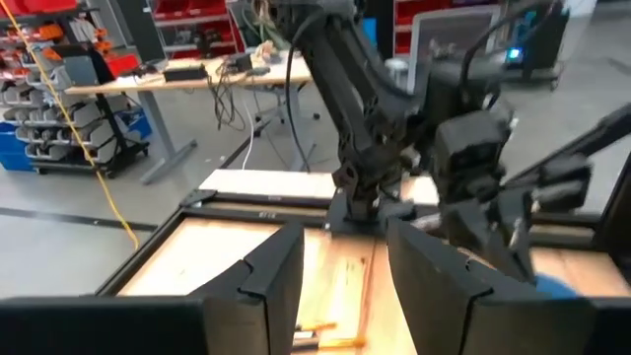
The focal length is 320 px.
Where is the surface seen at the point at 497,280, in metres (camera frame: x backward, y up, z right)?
(-0.063, -0.020, 0.036)

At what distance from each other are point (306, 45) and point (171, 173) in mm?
2447

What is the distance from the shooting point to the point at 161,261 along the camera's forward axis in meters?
0.55

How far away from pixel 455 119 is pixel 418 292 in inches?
9.32

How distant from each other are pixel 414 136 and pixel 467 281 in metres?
0.33

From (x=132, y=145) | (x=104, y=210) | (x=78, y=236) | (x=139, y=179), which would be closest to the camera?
(x=78, y=236)

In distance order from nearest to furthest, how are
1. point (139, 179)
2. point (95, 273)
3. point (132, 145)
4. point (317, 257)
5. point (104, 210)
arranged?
point (317, 257)
point (95, 273)
point (104, 210)
point (139, 179)
point (132, 145)

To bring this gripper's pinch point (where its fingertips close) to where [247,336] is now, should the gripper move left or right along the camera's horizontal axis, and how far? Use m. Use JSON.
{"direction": "left", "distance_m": 0.021}

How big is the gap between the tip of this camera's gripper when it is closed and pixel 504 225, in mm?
217

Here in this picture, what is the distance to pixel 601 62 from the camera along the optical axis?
359.1 cm

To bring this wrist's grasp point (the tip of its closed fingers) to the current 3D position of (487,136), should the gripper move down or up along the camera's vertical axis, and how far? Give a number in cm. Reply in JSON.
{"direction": "up", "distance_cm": 5.5}

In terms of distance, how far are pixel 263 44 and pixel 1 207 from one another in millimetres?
2365

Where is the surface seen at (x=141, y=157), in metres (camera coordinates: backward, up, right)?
(-2.919, 0.211, -1.625)

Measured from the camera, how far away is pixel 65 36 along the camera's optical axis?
2.23 metres

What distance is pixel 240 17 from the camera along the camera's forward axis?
104.96 inches

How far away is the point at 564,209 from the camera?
29.8 cm

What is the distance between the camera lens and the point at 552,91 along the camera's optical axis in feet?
10.20

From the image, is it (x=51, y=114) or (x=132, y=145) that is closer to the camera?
(x=51, y=114)

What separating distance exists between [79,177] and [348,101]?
3.09m

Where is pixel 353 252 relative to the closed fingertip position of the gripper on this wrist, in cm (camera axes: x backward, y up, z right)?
(-41.0, -9.9, 4.7)

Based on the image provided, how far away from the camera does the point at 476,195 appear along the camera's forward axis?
0.950 feet

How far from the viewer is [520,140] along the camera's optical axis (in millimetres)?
2398

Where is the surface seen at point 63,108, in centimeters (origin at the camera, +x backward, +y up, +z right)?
(-198.3, 44.8, -159.9)

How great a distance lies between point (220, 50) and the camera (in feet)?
9.28

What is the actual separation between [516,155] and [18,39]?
3508mm

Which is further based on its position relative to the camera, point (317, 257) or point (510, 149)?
point (510, 149)

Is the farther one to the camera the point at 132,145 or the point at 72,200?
the point at 132,145
